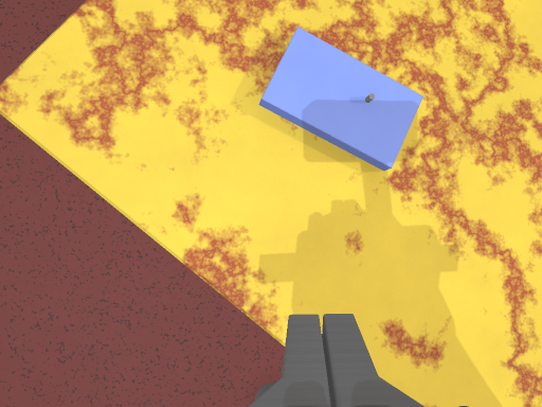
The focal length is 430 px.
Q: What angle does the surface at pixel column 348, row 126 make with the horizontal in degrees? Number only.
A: 0
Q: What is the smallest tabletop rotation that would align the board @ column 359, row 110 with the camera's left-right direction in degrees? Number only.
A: 26
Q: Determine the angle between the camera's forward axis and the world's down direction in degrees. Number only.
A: 10
